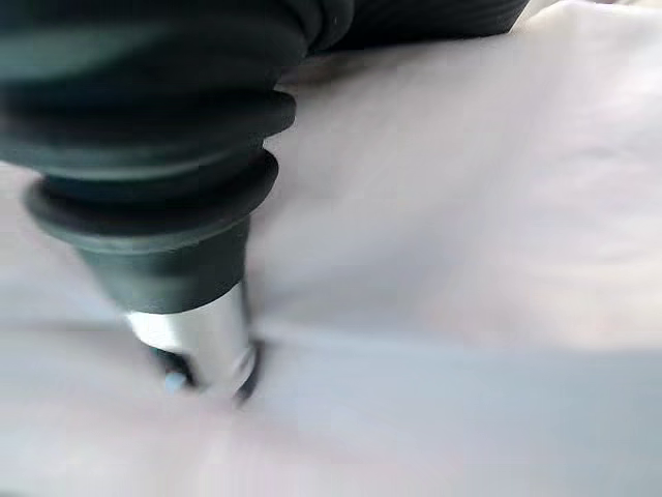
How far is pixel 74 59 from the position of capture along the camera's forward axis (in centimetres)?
9.8

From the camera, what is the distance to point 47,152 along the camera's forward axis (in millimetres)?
110

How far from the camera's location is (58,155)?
0.358ft

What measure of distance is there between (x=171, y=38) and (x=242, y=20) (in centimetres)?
2.7

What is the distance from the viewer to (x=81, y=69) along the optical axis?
100 mm

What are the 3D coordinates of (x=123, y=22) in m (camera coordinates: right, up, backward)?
(-0.057, 0.071, -0.094)

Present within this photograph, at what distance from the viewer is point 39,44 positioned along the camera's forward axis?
9.3 centimetres

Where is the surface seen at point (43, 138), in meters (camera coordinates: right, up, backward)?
(-0.094, 0.043, -0.110)

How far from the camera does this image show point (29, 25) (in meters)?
0.09

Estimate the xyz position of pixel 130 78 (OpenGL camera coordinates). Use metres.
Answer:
(-0.062, 0.061, -0.107)

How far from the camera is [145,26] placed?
9.8cm

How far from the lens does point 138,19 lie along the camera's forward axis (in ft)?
0.31

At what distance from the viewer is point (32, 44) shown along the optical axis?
0.305 ft
